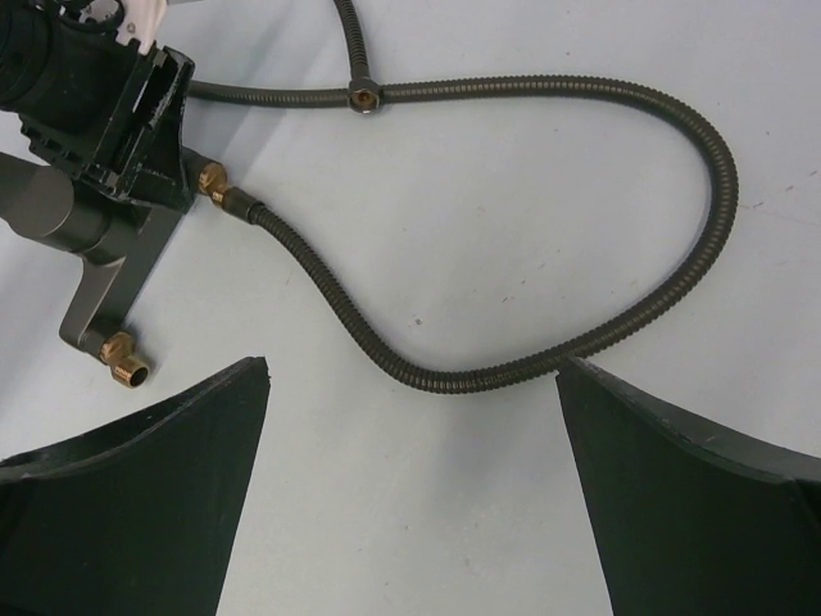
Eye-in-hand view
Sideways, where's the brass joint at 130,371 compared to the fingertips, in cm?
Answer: Probably 20.3 cm left.
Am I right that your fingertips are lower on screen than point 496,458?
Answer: No.
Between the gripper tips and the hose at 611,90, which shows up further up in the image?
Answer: The hose at 611,90 is further up in the image.
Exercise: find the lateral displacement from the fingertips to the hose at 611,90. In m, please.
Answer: Close to 0.130 m right.
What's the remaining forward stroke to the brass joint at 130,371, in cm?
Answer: 11.0 cm.
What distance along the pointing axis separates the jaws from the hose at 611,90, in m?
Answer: Looks like 0.238 m.
